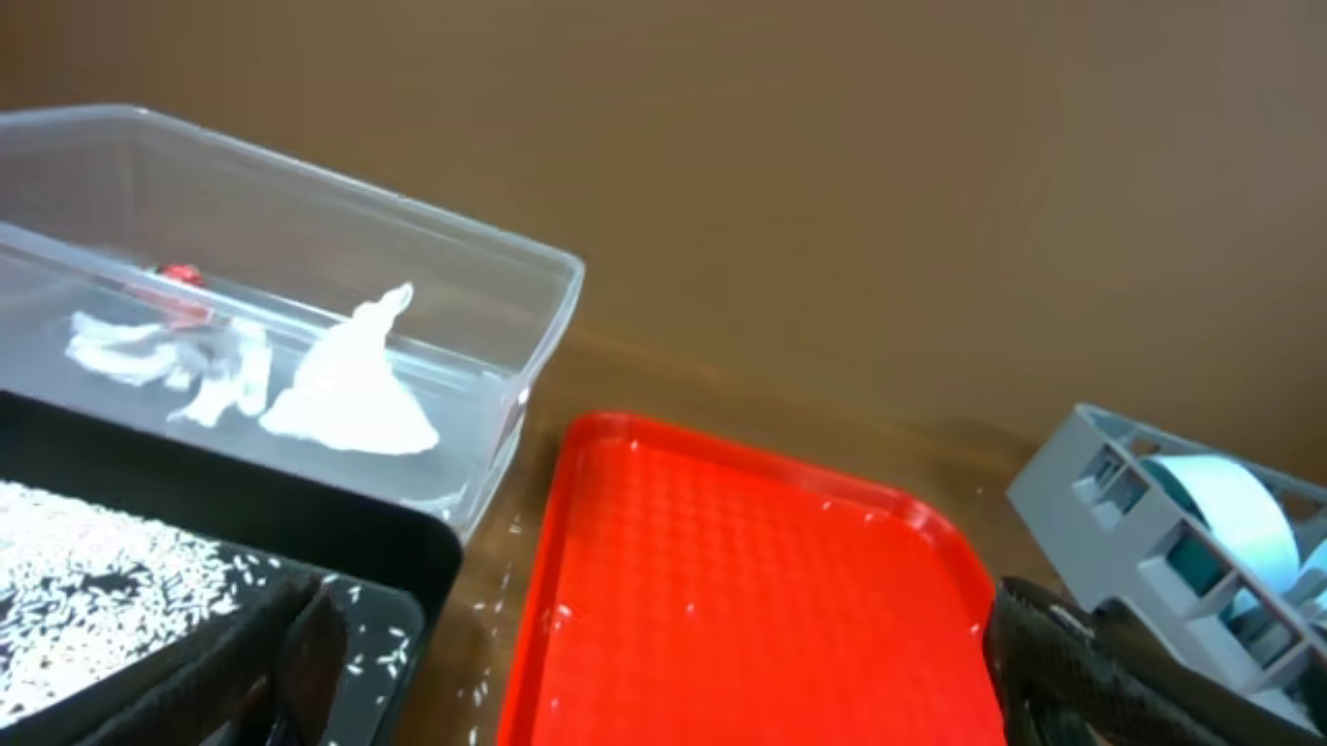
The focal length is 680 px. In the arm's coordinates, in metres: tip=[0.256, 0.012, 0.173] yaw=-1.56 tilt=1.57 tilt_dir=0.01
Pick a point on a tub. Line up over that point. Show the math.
Tub: at (519, 311)
Going straight down, the gripper lands: below the picture
Error right in the picture ~ -0.064 m
Error up in the picture ~ 0.355 m
Picture right, in the arm's axes = (cos(yaw), sin(yaw)) = (cos(-1.56), sin(-1.56)) = (0.011, -1.000)
Picture up, in the arm's axes = (-sin(yaw), cos(yaw)) = (1.000, 0.011)
Move = error right * picture right + error up * picture up = -0.064 * (0.011, -1.000) + 0.355 * (1.000, 0.011) = (0.354, 0.068) m
Goal = tip + move = (0.256, 0.012) + (0.354, 0.068) = (0.610, 0.080) m
Distance to move = sqrt(0.354**2 + 0.068**2) = 0.360 m
Lined up before moving (within 0.02 m)? 0.360 >= 0.02, so no
